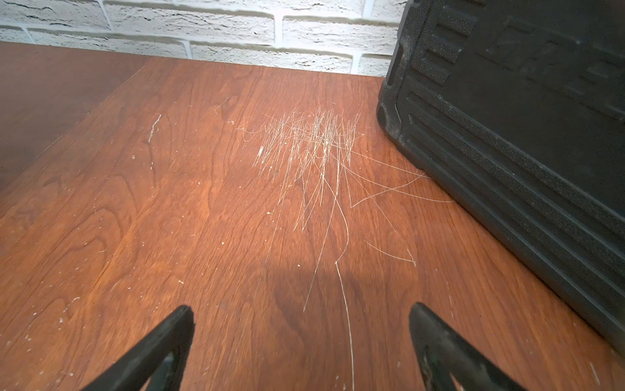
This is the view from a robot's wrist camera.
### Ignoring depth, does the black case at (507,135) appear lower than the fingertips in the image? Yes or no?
No.

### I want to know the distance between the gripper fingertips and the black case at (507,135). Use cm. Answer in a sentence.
The black case at (507,135) lies roughly 18.1 cm from the fingertips.

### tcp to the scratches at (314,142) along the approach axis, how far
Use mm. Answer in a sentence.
For the fingertips to be even with the scratches at (314,142), the arm must advance 191 mm.

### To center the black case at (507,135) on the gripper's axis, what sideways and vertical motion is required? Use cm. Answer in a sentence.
The in-plane displacement from the gripper axis to the black case at (507,135) amounts to 14.5 cm right and 5.2 cm up.

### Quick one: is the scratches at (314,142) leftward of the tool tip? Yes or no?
no

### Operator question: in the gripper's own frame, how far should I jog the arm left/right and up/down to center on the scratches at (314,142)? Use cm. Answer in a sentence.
To center the scratches at (314,142) on the tool axis, the gripper moves 1.2 cm right and 2.2 cm up.

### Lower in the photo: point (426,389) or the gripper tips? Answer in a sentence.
Point (426,389) is lower in the photo.

